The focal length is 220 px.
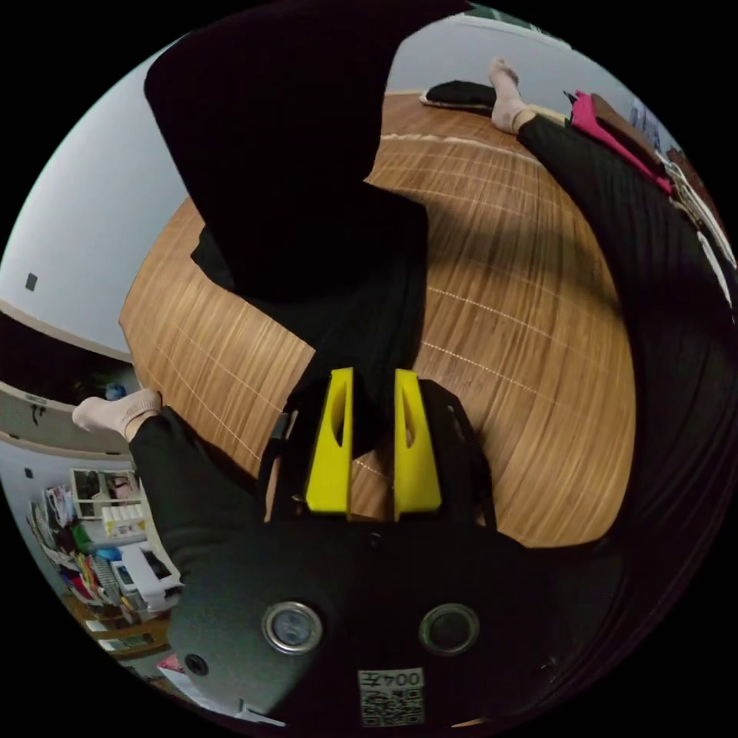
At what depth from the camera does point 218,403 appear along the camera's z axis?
1.050ft

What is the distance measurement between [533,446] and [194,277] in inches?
31.29

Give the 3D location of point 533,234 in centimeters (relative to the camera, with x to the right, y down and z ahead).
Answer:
(24.8, -21.5, 23.1)

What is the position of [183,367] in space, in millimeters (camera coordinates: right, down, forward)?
(-413, -20, 371)

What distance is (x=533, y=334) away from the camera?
0.704 ft

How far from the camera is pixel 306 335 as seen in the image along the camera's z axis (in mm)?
293

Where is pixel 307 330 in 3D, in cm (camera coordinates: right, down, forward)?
(-8.8, -6.5, 29.3)

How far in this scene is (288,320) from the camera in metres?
0.30

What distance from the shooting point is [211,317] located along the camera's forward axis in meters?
0.37

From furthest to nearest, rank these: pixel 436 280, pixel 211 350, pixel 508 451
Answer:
pixel 211 350 → pixel 436 280 → pixel 508 451

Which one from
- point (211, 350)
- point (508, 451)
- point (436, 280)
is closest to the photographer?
point (508, 451)

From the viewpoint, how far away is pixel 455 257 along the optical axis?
0.26 m

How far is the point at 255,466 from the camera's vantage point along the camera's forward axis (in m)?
0.28

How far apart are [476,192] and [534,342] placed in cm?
28.3

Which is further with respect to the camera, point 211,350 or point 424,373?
point 211,350

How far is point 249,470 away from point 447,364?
315 millimetres

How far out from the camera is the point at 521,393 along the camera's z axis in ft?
0.68

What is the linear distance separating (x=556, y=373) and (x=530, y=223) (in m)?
0.24

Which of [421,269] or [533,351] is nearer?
[533,351]

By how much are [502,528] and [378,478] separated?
160 mm

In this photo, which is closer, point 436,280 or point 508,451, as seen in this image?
point 508,451

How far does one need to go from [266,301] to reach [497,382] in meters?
0.35

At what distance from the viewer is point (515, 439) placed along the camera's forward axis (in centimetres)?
20.1
